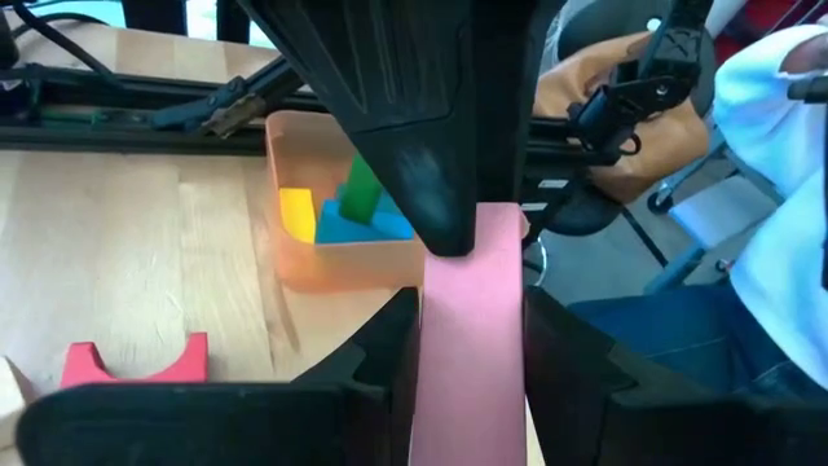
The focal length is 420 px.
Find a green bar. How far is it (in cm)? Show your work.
Location: (364, 188)
Edge pixels: (345, 183), (380, 195)
Apparent span = sqrt((380 - 345)^2 + (195 - 183)^2) = 37 px
Physical span ≈ 2.7 cm
Distance = focal length * physical span / apparent span = 420 * 2.7 / 37 = 30.6 cm
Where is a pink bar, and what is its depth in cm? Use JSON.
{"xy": [470, 418], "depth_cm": 9.2}
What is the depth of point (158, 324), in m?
0.25
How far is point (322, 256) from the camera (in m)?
0.26
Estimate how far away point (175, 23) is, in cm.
54.4
